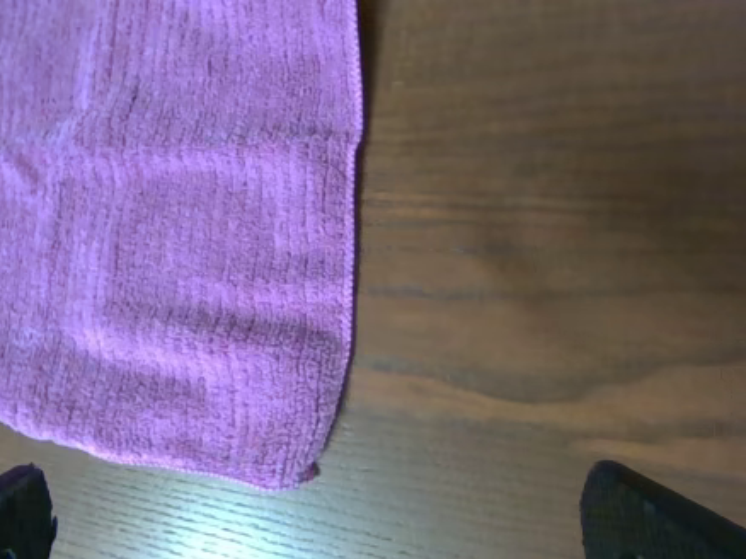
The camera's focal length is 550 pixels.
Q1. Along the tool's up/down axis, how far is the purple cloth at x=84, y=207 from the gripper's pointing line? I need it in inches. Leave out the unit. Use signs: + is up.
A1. +0.2

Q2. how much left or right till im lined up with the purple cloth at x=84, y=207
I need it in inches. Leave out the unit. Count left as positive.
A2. +4.2

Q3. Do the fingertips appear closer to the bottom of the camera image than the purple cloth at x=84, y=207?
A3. yes

